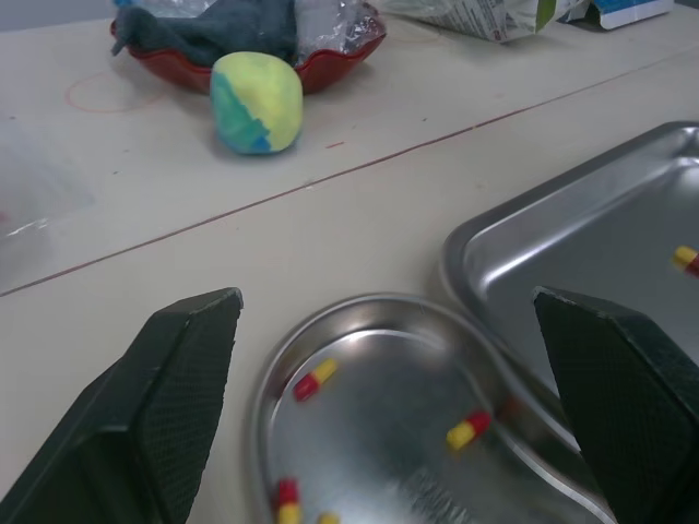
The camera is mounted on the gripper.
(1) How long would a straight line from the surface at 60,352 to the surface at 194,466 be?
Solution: 16.0cm
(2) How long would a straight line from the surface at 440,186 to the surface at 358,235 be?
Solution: 7.7cm
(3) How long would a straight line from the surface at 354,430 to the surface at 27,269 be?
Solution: 19.5cm
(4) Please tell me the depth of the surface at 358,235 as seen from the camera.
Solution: 25.7cm
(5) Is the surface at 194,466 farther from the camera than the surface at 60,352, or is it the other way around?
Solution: The surface at 60,352
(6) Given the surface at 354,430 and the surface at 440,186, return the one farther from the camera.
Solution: The surface at 440,186
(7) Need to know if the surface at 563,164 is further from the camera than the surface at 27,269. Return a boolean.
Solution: True
